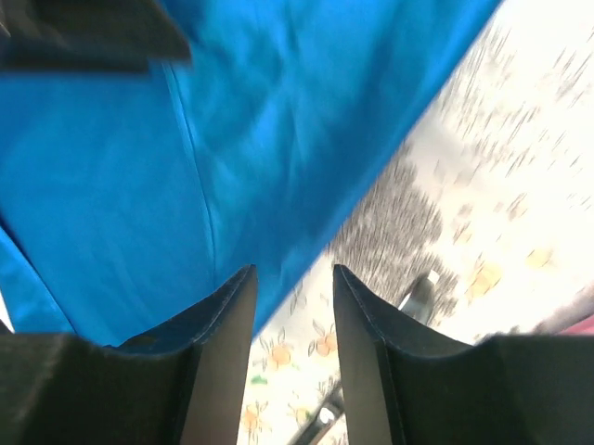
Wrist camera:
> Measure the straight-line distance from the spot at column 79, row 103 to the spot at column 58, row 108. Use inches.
0.8 in
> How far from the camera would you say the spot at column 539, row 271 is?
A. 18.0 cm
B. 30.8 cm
A.
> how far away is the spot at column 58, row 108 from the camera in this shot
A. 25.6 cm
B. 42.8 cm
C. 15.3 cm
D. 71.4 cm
A.
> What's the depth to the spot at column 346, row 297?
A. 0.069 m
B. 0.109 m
B.
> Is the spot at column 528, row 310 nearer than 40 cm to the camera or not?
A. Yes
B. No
A.
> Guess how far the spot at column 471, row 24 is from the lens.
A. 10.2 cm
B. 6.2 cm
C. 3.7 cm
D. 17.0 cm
D.
